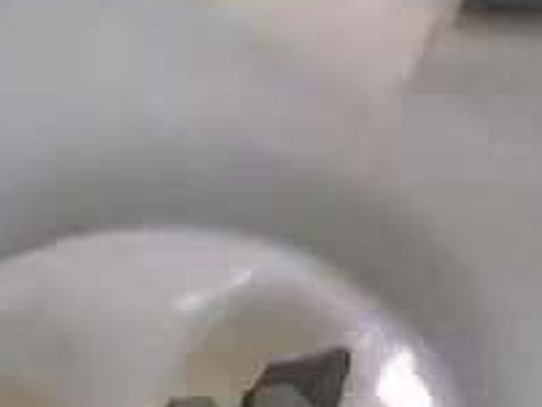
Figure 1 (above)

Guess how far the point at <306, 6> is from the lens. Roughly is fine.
278 mm

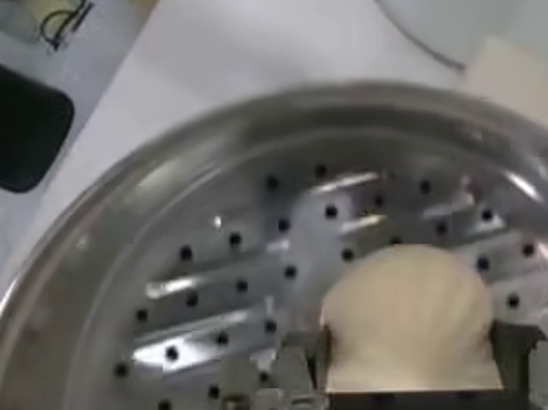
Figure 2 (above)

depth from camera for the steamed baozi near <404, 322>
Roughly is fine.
224 mm

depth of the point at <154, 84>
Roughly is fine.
455 mm

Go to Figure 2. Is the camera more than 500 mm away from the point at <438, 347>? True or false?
False

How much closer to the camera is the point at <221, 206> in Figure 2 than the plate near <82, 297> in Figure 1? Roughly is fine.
159 mm

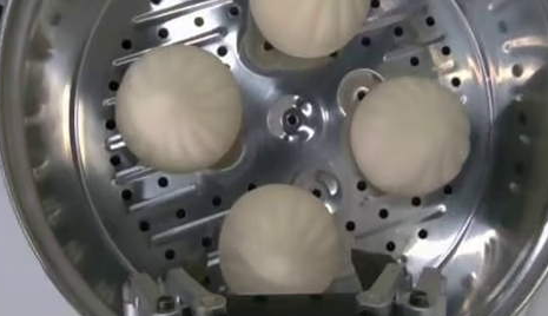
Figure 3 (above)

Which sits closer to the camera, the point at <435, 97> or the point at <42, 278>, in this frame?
The point at <435, 97>

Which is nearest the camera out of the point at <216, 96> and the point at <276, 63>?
The point at <216, 96>

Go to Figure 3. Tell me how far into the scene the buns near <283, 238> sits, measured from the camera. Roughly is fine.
232 mm

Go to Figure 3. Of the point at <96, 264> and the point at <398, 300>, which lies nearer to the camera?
The point at <398, 300>

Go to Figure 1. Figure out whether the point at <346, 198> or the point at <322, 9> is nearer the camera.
The point at <322, 9>

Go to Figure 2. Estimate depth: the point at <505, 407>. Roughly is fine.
156 mm

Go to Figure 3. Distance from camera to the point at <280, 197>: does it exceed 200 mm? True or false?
True

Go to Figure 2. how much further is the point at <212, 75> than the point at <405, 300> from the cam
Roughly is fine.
226 mm

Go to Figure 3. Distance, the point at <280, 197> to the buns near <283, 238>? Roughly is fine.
26 mm

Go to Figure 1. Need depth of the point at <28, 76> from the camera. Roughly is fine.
473 mm

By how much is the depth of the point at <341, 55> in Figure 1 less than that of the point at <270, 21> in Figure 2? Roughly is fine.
169 mm

